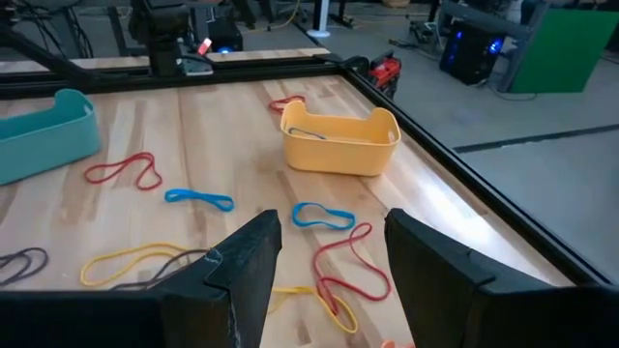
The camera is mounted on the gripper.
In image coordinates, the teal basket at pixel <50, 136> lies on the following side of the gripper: left.
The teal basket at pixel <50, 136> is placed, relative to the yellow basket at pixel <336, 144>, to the left in this shot.
